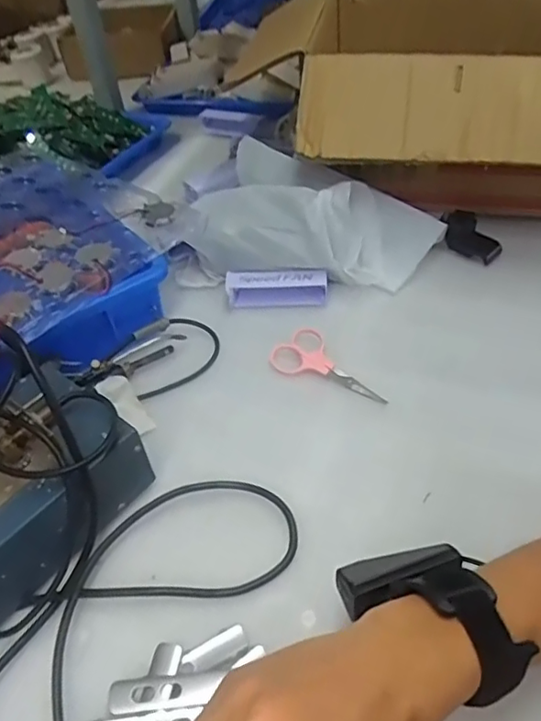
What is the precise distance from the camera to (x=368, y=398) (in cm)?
49.0

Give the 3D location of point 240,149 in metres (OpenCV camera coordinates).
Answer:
(-0.034, -0.239, 0.652)

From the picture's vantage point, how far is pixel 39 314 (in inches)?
18.51

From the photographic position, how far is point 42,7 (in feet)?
5.632

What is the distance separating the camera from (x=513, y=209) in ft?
2.129

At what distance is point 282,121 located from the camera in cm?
78.0

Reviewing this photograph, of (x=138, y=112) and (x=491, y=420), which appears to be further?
(x=138, y=112)

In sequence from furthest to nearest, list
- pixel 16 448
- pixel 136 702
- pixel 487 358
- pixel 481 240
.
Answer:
1. pixel 481 240
2. pixel 487 358
3. pixel 16 448
4. pixel 136 702

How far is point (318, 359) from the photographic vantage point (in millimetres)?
518

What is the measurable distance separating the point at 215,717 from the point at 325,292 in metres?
0.410

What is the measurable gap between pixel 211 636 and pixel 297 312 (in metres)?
0.308

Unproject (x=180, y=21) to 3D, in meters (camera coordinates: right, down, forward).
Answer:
(-0.167, -0.627, 1.069)

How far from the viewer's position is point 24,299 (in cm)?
47.6

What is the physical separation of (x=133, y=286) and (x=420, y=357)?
0.267 metres

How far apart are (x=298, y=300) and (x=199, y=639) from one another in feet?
1.068

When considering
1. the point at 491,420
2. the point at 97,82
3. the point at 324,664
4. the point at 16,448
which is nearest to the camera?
the point at 324,664

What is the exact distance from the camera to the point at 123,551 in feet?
1.340

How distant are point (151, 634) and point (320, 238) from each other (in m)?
0.365

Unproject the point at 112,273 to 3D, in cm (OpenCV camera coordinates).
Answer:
(-13.7, -7.5, 50.1)

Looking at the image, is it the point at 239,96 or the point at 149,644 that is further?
the point at 239,96

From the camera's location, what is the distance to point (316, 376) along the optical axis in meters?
0.508

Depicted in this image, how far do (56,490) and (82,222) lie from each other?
30.1cm

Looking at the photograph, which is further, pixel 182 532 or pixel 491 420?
pixel 491 420
